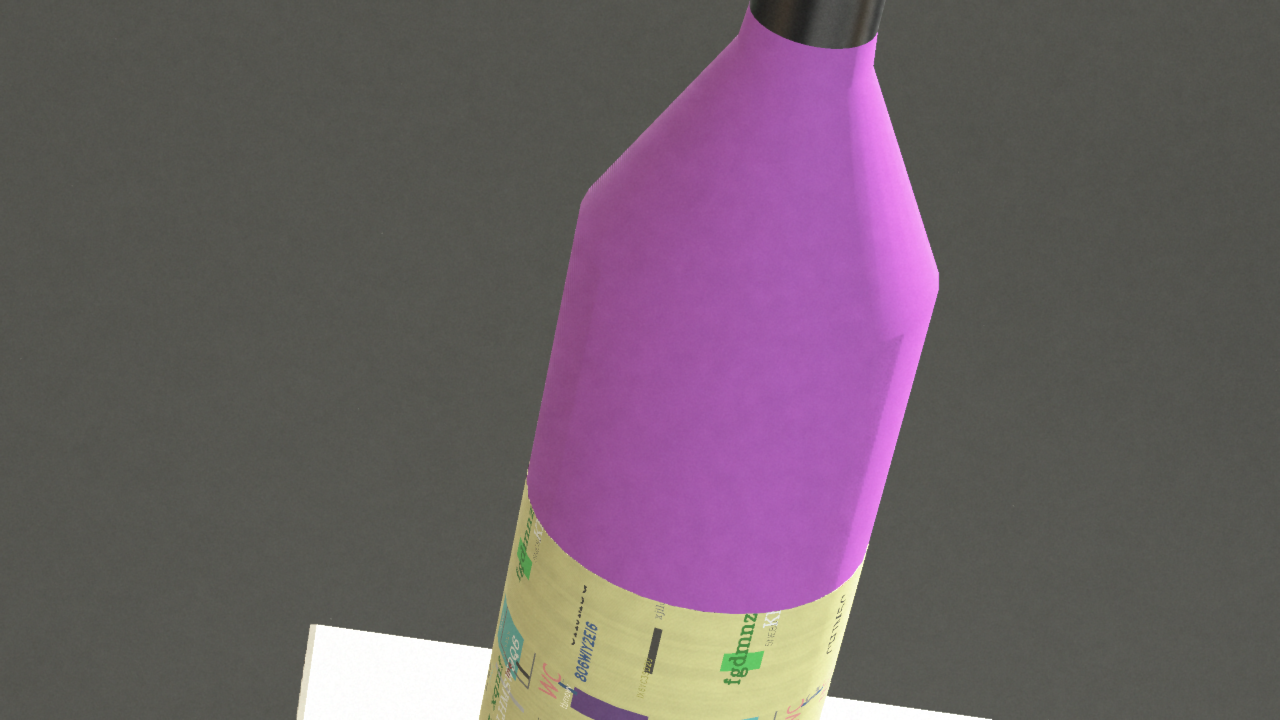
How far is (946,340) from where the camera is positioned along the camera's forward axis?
269.2cm

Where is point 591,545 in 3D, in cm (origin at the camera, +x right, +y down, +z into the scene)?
(-1.2, 4.5, 76.0)

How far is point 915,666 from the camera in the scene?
2311mm

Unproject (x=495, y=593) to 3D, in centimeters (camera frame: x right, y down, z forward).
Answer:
(-10.5, 17.0, 229.3)

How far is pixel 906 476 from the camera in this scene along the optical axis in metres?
2.512

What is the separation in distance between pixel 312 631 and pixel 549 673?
0.201 m

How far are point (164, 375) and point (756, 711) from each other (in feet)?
5.612

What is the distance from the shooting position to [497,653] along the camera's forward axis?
2.661 ft

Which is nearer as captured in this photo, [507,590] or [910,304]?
[910,304]

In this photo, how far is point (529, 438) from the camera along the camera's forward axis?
2462 mm

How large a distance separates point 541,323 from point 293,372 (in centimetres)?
23.1

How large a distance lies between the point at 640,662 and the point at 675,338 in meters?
0.093

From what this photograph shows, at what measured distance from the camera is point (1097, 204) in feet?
9.641

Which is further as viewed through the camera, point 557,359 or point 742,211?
point 557,359

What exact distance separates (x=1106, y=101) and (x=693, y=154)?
8.026 feet

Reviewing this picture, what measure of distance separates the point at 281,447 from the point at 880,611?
47.1 cm

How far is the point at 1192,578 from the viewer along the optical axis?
2.466 metres

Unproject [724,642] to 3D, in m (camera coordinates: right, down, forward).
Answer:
(0.021, 0.069, 0.764)

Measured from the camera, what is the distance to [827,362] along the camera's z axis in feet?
2.367

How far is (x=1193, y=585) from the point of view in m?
2.459
